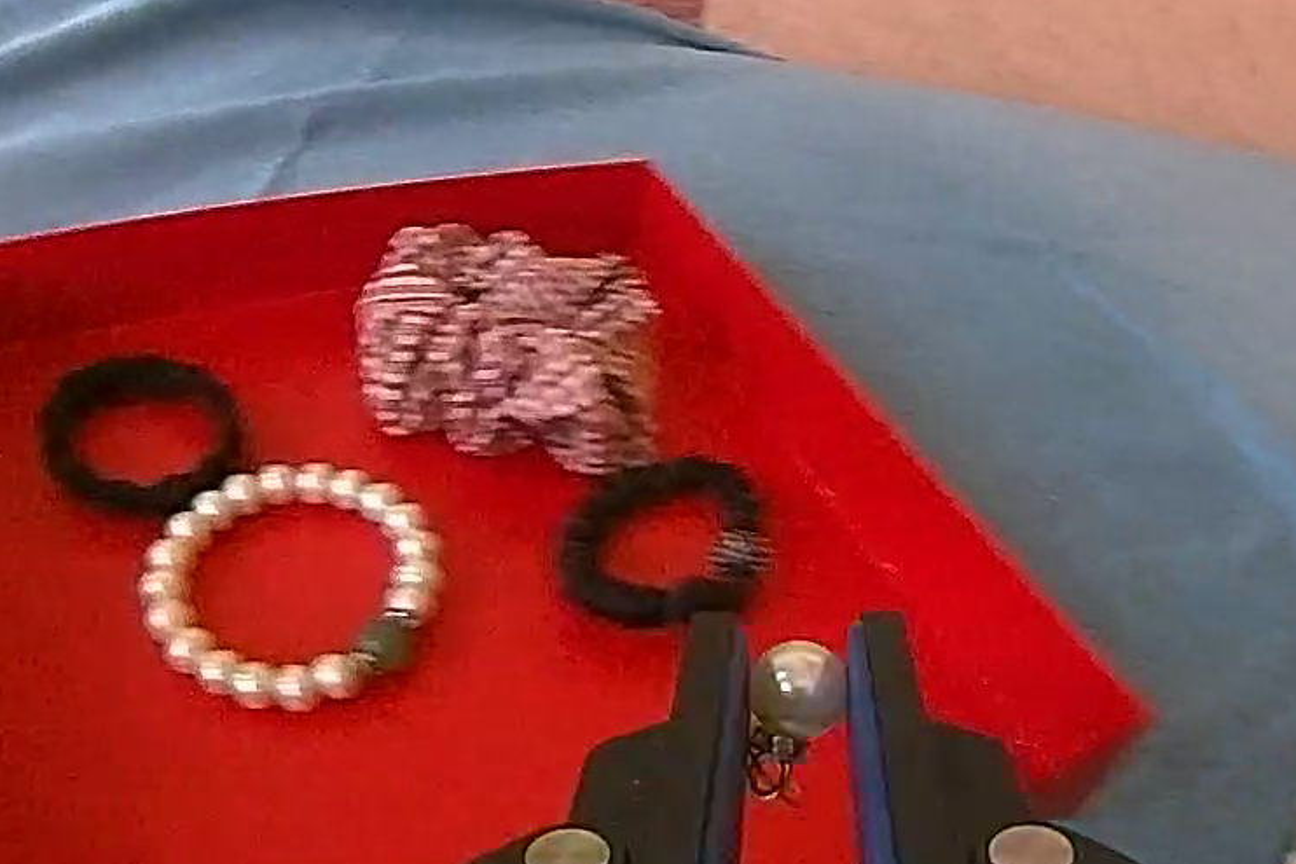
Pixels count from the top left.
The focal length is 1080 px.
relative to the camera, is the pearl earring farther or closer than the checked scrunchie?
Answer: closer
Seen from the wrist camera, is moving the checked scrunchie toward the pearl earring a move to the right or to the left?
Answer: right
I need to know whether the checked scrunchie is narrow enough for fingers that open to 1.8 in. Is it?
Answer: no
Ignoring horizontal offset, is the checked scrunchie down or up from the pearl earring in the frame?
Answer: up
